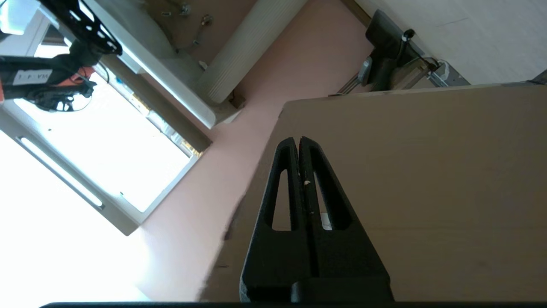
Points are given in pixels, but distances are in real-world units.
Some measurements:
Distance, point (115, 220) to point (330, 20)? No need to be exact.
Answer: roughly 1.7 m
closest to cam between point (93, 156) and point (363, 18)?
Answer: point (363, 18)
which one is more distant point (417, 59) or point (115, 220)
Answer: point (115, 220)
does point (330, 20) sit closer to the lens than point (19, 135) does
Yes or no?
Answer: yes
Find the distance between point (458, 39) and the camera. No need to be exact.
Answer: roughly 0.7 m
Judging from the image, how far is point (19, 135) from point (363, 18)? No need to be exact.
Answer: roughly 2.0 m
